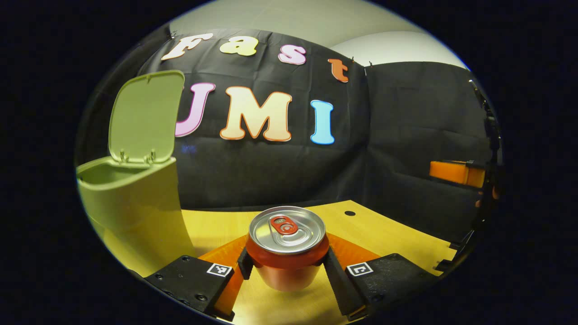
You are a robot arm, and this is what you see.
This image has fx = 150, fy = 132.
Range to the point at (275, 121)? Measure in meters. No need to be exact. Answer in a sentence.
Measured from the camera, the point at (275, 121) is 0.64 m away.
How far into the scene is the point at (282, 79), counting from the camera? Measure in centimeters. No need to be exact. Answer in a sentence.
The z-distance from the camera to the point at (282, 79) is 63 cm.
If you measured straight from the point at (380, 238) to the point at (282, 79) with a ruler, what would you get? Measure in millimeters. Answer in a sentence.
Taking depth into account, the point at (380, 238) and the point at (282, 79) are 913 mm apart.
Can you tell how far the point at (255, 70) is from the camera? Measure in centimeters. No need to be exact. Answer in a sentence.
The point at (255, 70) has a depth from the camera of 57 cm.
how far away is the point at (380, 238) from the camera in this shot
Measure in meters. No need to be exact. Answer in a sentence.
The point at (380, 238) has a depth from the camera of 0.35 m.
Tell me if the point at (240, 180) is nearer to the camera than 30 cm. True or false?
false
